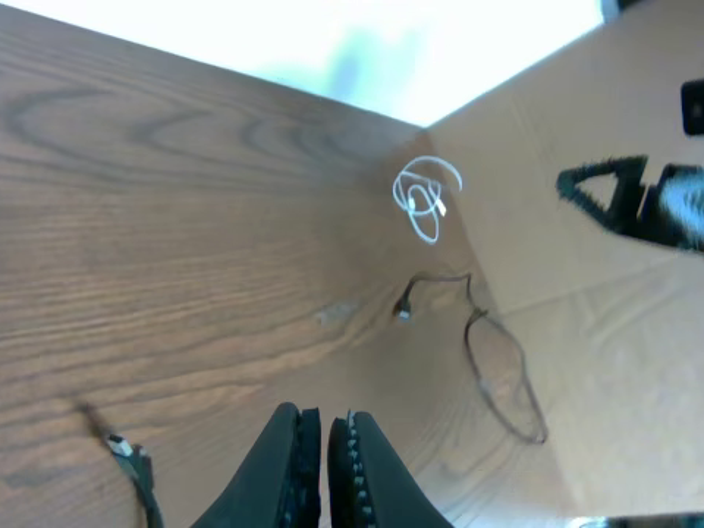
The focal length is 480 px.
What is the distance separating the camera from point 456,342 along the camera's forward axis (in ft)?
2.524

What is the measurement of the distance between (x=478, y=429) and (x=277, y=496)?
0.723 metres

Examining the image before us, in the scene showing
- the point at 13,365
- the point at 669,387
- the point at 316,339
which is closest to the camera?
the point at 13,365

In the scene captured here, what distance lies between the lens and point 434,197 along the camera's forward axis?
0.910 metres

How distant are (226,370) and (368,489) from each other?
0.359m

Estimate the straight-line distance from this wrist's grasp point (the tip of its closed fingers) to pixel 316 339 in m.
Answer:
0.413

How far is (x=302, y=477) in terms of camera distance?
7.4 cm

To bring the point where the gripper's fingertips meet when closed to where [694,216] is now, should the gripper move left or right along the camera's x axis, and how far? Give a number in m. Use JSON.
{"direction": "right", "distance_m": 0.216}

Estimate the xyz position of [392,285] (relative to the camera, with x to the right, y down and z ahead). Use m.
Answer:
(0.055, 0.030, 0.671)

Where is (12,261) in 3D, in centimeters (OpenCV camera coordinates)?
(-22.1, -0.1, 29.5)

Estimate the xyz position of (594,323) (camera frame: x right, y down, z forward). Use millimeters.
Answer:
(435, 107, 878)

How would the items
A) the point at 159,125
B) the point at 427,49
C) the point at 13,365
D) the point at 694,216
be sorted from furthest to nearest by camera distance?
the point at 427,49 > the point at 159,125 > the point at 694,216 > the point at 13,365

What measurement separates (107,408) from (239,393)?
11.4 cm

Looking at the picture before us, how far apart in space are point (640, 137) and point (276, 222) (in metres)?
0.654

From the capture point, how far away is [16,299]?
29.0 cm

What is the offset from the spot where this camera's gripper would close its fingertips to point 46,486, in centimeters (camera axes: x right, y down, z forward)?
(-17.4, 9.7, 17.3)

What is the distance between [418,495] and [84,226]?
354 millimetres

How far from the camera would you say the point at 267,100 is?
1.945 ft

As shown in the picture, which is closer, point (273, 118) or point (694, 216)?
point (694, 216)

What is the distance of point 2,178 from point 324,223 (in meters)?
0.350

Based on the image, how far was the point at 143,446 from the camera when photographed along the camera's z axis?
0.321 m

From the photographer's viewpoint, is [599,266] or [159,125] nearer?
[159,125]

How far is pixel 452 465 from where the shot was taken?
0.631 metres

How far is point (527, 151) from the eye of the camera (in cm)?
90.8

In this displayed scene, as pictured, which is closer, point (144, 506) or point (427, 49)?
point (144, 506)

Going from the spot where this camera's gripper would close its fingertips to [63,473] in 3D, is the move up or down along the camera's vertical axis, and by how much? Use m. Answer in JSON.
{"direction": "down", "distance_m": 0.094}

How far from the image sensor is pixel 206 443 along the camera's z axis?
1.182 feet
